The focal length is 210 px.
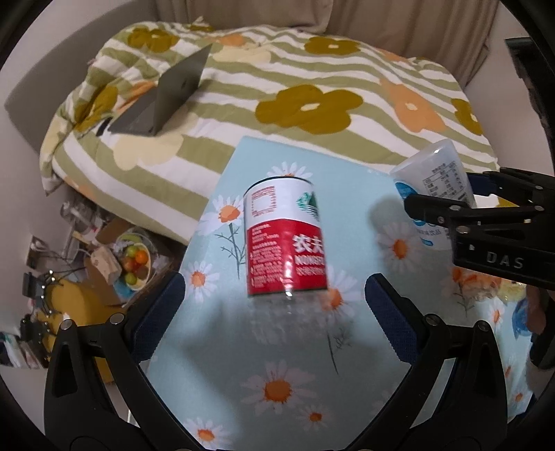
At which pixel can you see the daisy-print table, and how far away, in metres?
(278, 364), 0.153 metres

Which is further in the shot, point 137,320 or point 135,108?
point 135,108

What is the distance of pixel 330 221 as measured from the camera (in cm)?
21.2

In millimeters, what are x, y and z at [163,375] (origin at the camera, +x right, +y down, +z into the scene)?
(-100, 147, 129)

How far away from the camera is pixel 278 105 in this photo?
558 mm

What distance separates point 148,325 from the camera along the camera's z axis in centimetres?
6.5

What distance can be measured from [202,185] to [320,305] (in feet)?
1.315

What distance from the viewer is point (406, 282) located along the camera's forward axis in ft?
0.603

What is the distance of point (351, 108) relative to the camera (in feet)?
1.691

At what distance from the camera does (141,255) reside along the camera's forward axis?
72.2 cm

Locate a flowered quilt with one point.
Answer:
(295, 90)

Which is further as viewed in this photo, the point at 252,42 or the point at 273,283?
the point at 252,42

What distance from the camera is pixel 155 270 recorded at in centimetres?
70.9

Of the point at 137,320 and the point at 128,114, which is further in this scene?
the point at 128,114

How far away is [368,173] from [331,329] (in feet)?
0.585

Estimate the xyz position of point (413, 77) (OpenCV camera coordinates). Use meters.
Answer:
(0.646, -0.627, 0.693)

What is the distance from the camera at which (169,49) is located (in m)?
0.609

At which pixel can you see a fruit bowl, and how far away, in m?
(137, 264), 0.713 m

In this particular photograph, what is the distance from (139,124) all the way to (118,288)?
615 mm

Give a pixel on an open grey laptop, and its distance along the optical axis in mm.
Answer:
[163,96], 430 mm

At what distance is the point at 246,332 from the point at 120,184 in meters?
0.582
